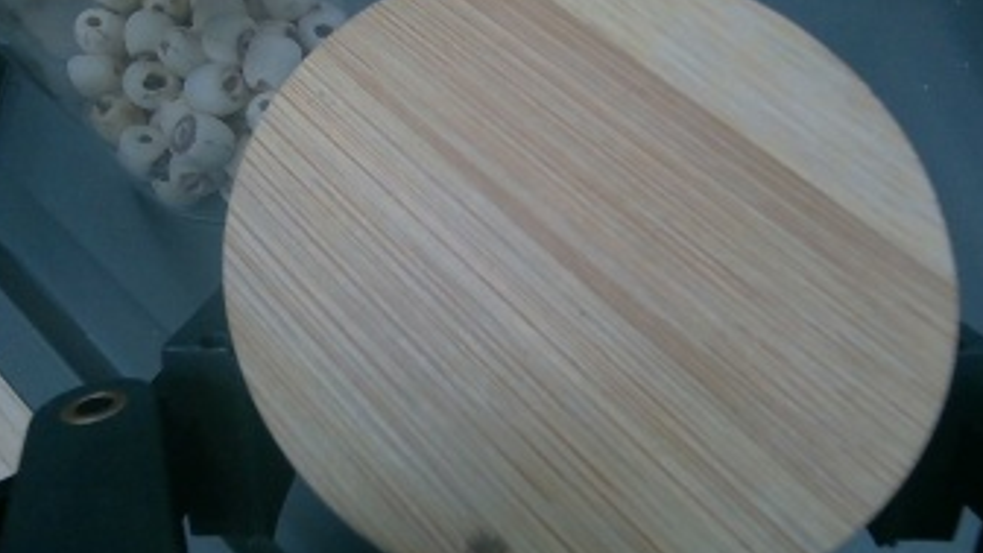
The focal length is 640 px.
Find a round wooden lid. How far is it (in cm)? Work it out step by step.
Location: (595, 291)
Edge pixels: (226, 264), (952, 264)
Apparent span = 952 - 226 = 726 px
Real span ≈ 7.0 cm
Depth = focal length × real span / apparent span = 640 × 7.0 / 726 = 6.2 cm
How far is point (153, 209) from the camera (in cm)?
14.5
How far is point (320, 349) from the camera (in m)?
0.059
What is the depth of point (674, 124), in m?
0.065
